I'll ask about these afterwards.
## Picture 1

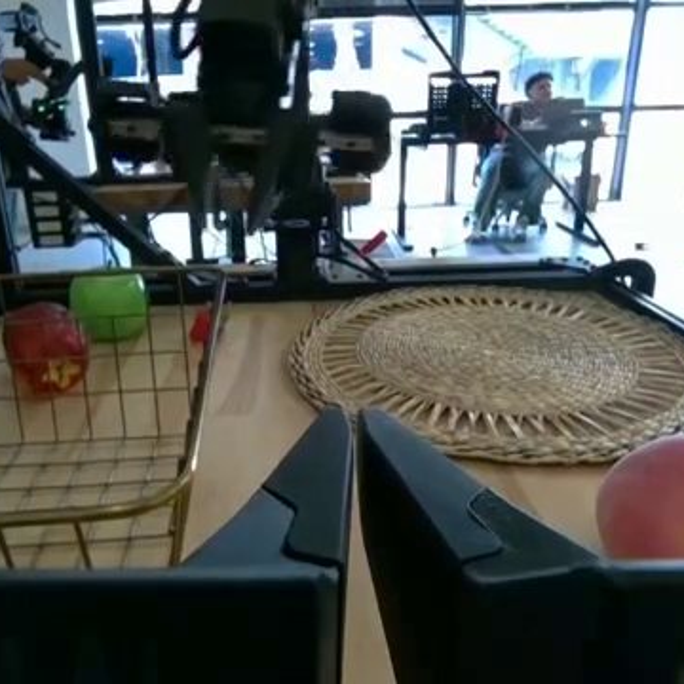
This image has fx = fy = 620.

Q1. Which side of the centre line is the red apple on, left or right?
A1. right

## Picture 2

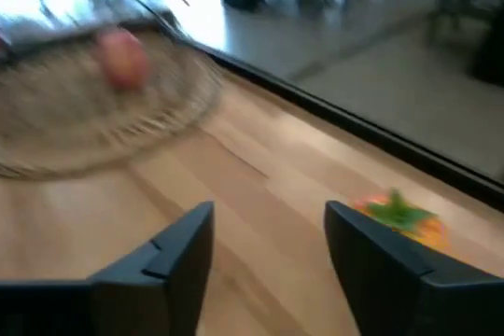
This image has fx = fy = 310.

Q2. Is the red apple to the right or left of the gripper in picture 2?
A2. left

